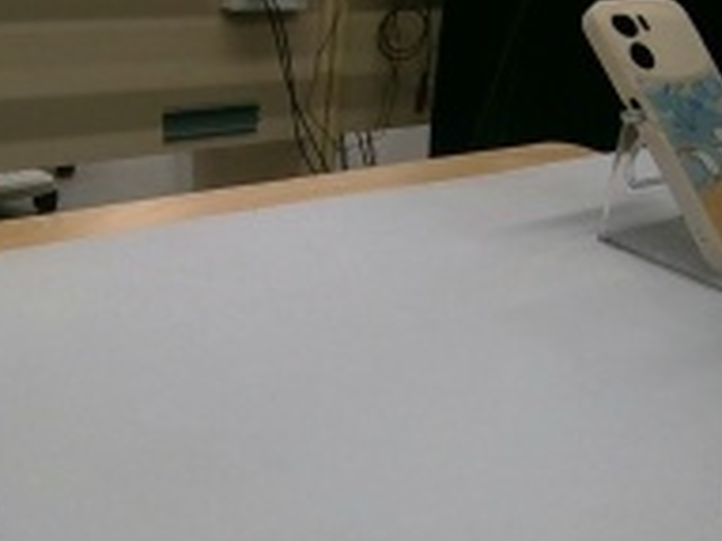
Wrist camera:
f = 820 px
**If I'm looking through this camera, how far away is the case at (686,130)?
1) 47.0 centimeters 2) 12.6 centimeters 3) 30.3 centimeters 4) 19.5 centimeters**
1

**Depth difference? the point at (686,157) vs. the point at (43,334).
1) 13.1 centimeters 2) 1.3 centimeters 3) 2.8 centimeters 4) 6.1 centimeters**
1

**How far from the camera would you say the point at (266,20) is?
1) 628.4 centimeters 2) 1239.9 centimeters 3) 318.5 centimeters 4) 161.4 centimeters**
4

